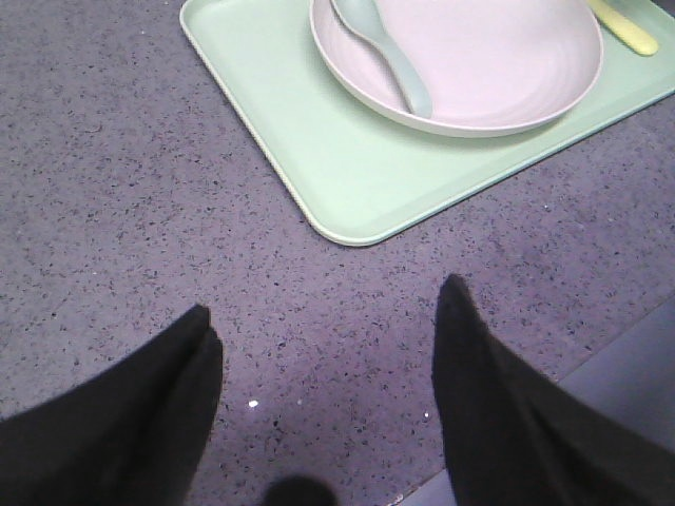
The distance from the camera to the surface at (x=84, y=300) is 30 cm.
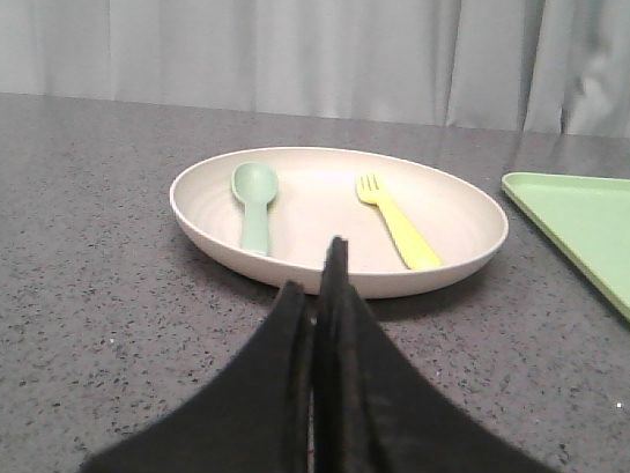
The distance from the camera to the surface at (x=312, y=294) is 31 cm.
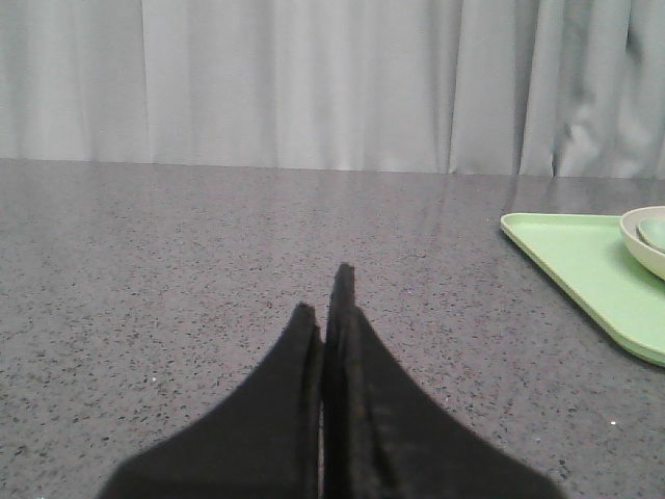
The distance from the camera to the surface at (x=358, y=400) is 8 cm.
